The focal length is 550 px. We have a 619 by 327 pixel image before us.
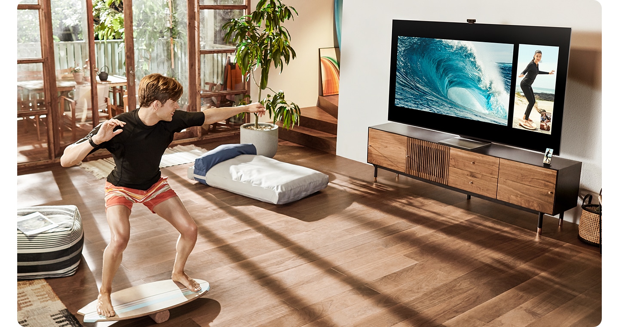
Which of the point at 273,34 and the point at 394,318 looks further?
the point at 273,34

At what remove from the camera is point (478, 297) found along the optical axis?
3236mm

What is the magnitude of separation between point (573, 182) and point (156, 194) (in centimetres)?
307

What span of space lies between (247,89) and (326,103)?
3.55ft

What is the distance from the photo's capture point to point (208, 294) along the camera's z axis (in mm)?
3172

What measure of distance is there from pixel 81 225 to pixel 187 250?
3.18 ft

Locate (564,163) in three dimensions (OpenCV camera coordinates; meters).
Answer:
(1.93, 0.00, 4.14)

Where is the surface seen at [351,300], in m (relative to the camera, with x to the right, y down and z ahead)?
(0.24, 0.79, 3.16)

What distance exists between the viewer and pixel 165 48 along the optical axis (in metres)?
6.44

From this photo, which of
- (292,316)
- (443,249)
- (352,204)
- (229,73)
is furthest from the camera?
(229,73)

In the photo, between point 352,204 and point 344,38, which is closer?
point 352,204

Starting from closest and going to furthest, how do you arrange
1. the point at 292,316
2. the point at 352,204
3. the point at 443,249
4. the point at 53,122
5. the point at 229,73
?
the point at 292,316 < the point at 443,249 < the point at 352,204 < the point at 53,122 < the point at 229,73

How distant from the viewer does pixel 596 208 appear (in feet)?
13.3

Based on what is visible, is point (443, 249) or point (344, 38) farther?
point (344, 38)

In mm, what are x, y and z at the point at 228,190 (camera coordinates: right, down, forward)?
(-732, 244, 4969)

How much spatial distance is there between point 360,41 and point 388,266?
3.00 m

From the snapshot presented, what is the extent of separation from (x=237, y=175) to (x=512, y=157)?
234cm

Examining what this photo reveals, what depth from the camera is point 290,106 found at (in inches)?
245

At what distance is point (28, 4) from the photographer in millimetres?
5309

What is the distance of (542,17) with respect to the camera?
429 cm

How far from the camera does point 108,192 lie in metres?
2.86

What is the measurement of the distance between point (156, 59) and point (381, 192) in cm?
315

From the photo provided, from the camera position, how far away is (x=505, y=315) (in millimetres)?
3039
